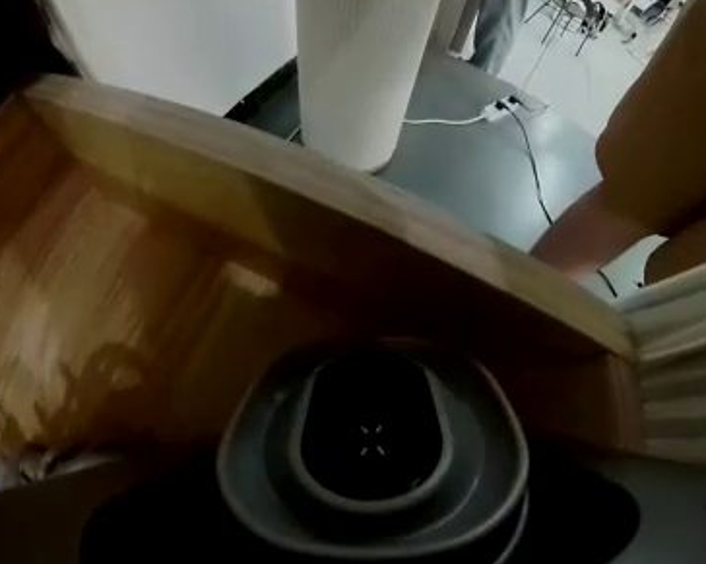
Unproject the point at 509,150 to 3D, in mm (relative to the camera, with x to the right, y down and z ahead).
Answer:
(504, -438, 833)

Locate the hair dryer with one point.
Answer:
(373, 450)

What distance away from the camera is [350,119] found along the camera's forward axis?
1.800ft

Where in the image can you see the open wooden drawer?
(26, 278)

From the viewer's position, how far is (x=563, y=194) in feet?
2.65

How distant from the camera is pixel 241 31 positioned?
1.920 ft

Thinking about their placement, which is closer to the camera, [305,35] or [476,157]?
[305,35]

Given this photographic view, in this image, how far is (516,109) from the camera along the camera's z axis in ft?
2.97

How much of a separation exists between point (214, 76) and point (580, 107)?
2262mm

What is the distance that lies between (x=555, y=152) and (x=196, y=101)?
1145 mm

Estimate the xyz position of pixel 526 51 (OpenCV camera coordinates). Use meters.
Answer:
(1.261, -1.748, 1.635)

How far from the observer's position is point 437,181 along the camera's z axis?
0.75 meters

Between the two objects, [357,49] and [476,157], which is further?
[476,157]

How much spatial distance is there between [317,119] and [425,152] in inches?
13.95

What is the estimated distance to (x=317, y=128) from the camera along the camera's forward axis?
0.59 m

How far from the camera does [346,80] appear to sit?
469 mm

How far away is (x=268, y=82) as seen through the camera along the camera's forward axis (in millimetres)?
814

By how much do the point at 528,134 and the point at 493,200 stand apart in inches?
15.19

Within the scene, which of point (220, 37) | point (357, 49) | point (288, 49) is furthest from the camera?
point (288, 49)
